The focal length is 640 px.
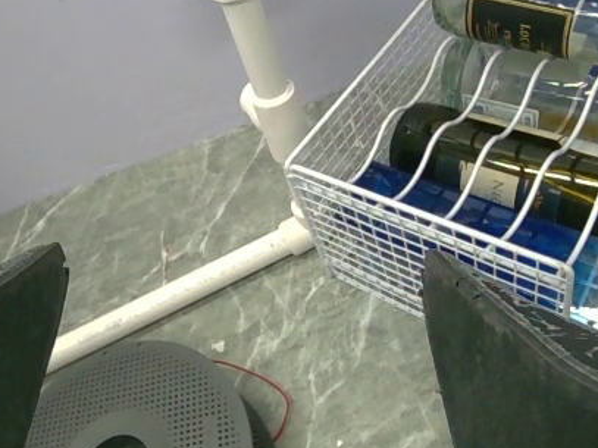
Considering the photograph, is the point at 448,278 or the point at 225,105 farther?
the point at 225,105

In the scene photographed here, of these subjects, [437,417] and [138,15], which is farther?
[138,15]

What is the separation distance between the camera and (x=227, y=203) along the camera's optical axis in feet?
2.146

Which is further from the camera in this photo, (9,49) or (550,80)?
(9,49)

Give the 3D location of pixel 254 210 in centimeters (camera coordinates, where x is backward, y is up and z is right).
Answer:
(-63.6, 1.4, -4.5)

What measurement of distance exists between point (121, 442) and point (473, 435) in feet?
1.288

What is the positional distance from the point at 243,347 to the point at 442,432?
0.578ft

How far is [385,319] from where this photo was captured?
526 millimetres

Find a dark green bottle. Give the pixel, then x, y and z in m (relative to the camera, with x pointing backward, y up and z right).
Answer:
[557, 191], at (-0.458, 0.024, 0.183)

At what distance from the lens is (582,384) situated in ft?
0.260

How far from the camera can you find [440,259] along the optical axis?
141 mm

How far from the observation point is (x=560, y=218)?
0.461m

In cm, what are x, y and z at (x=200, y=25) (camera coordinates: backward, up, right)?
(-63.0, 20.2, -10.1)

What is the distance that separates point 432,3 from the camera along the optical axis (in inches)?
20.34

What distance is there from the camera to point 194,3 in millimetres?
613

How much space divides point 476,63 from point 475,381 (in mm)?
468

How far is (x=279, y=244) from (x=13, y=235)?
1.110 ft

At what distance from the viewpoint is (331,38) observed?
0.673 meters
